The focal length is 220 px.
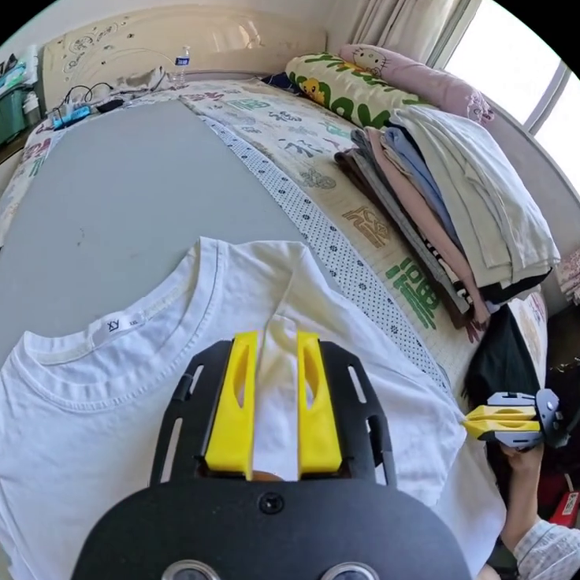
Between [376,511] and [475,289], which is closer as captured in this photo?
[376,511]

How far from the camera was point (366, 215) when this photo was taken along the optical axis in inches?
14.12

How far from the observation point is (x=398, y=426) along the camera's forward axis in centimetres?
17.5

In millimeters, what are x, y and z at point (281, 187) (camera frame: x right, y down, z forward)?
(-11, -160, 333)

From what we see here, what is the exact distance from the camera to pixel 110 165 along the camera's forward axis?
0.30 meters

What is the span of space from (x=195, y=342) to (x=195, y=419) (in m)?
0.11

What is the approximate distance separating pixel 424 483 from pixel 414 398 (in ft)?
0.30

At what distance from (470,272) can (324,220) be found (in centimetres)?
22.8

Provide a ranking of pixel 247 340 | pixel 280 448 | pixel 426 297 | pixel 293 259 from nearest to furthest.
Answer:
pixel 247 340, pixel 280 448, pixel 293 259, pixel 426 297

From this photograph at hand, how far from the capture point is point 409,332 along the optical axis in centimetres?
25.0

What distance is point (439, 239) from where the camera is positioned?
29.8 cm

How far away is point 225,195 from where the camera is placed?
0.29 m

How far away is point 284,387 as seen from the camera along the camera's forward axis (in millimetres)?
170

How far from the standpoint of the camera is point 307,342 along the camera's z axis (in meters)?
0.11

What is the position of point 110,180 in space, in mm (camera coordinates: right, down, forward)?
(-283, -194, 269)

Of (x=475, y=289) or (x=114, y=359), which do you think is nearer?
(x=114, y=359)

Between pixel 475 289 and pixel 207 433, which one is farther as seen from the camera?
pixel 475 289

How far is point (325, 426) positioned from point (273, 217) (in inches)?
10.32

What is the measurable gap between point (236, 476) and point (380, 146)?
1.581ft

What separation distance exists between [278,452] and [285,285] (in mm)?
151

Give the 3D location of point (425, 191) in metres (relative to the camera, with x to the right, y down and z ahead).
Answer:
(0.220, -0.169, 0.315)

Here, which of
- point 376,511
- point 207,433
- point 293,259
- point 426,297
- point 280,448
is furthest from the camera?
point 426,297

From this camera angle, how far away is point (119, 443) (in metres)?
0.11
